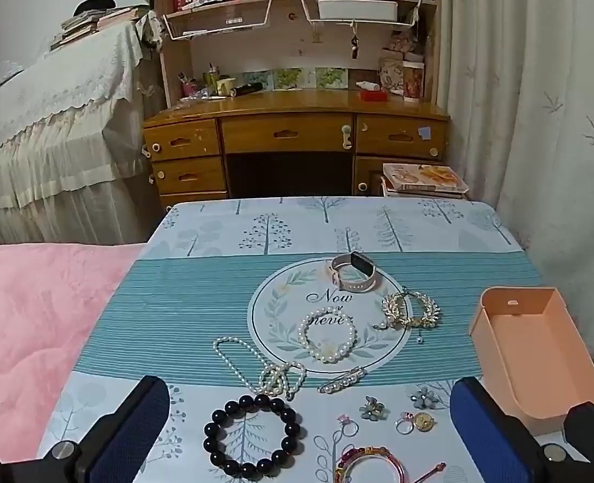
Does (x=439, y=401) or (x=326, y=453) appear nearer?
(x=326, y=453)

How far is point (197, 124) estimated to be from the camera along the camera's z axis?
1184 millimetres

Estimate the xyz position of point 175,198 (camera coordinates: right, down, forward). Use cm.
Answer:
(-51.9, -19.3, 136.2)

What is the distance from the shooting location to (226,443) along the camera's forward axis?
262mm

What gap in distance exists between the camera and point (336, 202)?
62.7cm

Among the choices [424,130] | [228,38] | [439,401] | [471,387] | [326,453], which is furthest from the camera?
[228,38]

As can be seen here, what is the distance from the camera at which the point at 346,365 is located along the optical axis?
0.330m

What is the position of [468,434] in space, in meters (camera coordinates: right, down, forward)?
(0.054, 0.058, 0.081)

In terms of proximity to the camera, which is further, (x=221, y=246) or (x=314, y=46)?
(x=314, y=46)

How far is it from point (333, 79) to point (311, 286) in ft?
4.547

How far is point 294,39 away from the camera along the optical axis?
55.86 inches

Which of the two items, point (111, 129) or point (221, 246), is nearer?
point (221, 246)

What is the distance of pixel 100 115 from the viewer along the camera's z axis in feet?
3.764

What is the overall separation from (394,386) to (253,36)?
1645 millimetres

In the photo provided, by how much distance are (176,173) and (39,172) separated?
28.88 inches

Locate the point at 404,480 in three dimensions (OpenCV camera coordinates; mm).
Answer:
(92, 199, 219)

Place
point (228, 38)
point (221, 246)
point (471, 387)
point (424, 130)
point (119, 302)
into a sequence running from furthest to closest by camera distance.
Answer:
point (228, 38) → point (424, 130) → point (221, 246) → point (119, 302) → point (471, 387)

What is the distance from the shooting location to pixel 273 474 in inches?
9.24

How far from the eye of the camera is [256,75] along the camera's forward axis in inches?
60.36

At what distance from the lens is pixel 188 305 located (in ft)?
1.382

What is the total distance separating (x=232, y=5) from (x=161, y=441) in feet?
5.047

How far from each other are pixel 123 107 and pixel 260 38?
2.377ft

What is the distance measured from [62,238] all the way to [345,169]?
1.383m
